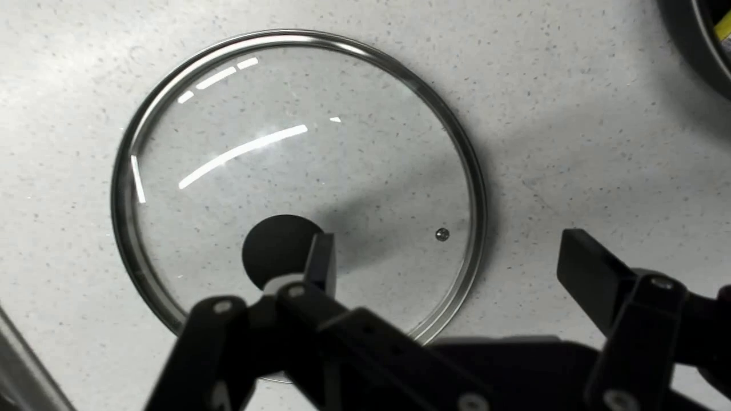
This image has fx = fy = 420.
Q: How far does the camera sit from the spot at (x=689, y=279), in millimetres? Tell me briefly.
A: The spot at (x=689, y=279) sits about 338 millimetres away.
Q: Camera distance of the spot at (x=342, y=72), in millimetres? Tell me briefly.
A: Maybe 292 millimetres.
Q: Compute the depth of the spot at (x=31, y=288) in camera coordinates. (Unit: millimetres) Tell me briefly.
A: 341 millimetres, roughly.
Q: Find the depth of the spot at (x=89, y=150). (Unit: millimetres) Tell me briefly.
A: Maybe 309 millimetres.
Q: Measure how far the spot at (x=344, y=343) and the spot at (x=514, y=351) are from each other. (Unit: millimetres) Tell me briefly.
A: Around 36 millimetres, point to point.
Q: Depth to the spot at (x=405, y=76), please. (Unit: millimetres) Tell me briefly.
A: It's roughly 291 millimetres from the lens.
